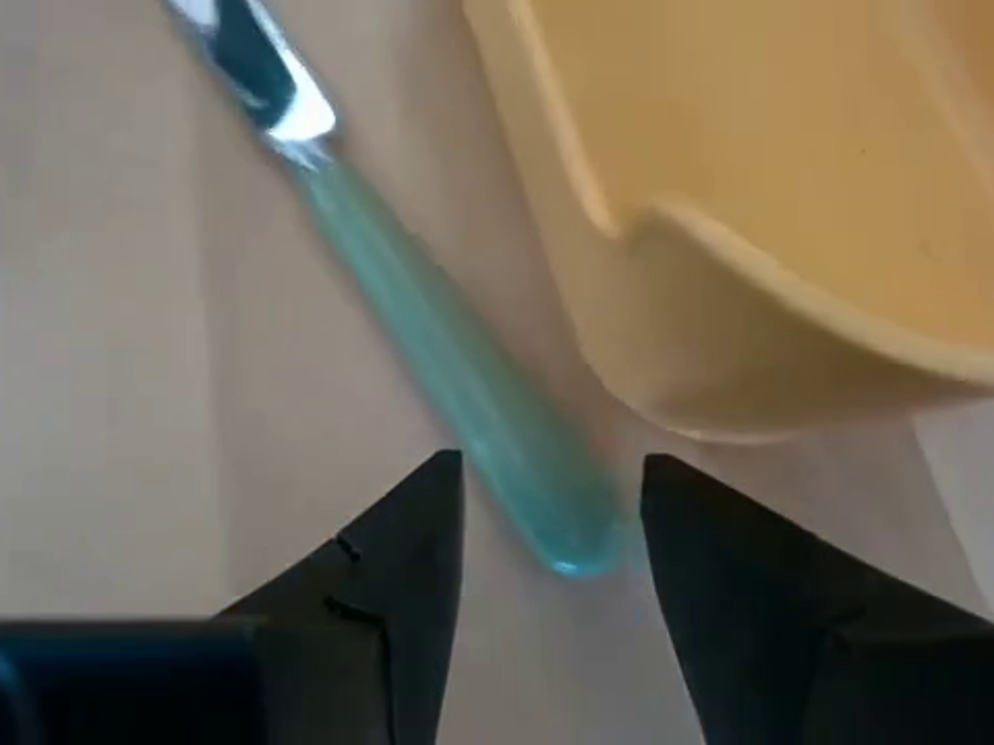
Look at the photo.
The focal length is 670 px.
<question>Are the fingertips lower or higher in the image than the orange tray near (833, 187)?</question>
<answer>lower</answer>
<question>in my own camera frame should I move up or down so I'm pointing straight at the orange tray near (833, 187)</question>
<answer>up</answer>
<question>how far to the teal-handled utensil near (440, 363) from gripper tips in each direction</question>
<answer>left 2.2cm, up 1.0cm, forward 2.9cm</answer>
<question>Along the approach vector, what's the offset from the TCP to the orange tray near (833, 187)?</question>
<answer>6.6cm</answer>
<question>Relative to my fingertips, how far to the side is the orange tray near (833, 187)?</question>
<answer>right 6.8cm</answer>
